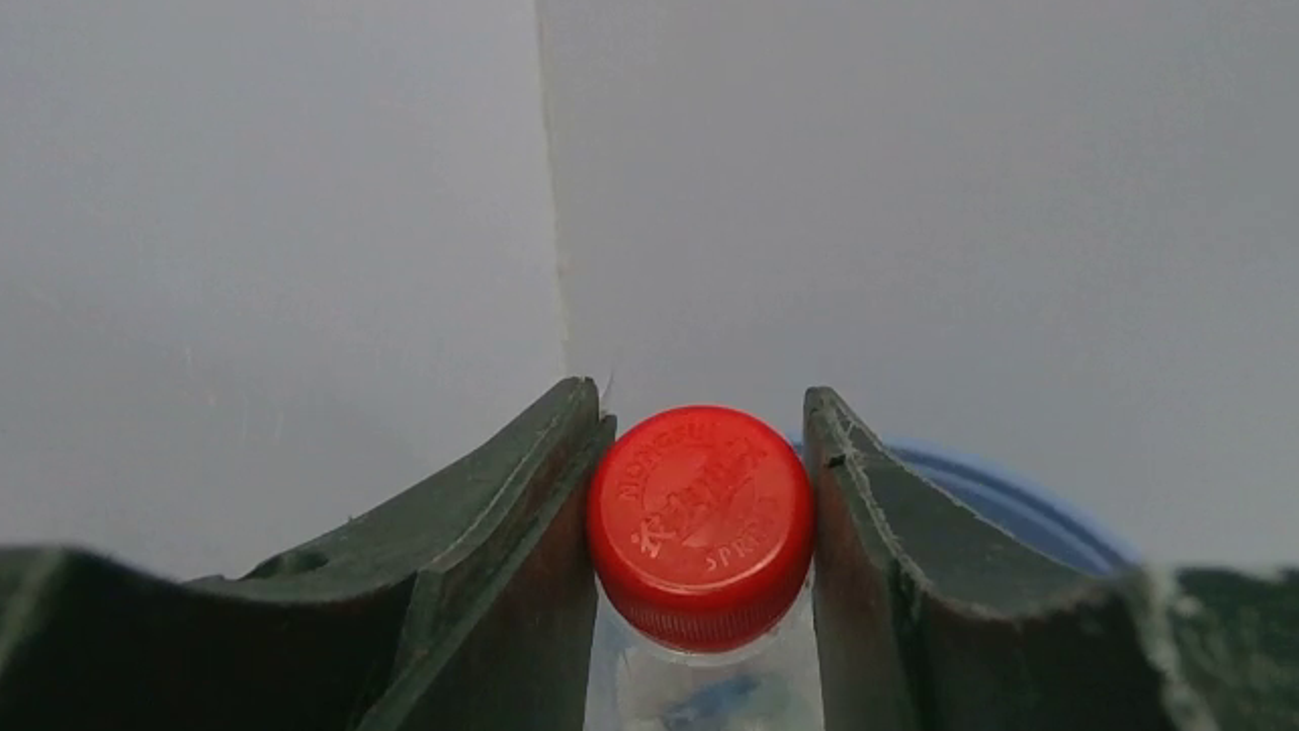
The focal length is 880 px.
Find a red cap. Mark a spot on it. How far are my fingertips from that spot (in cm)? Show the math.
Where the fingertips would meet: at (701, 402), depth ≈ 14.9 cm
Red cap: at (703, 499), depth ≈ 11.0 cm
Ahead = object depth - fingertip depth = 11.0 - 14.9 = -3.9 cm
Right of the fingertips ≈ 0.2 cm
Down from the fingertips ≈ 0.8 cm
Distance = √(ahead² + right² + down²) = √((-3.9)² + 0.2² + 0.8²) = 4.0 cm
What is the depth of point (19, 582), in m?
0.03
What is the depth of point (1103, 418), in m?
0.39
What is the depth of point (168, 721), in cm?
3.9
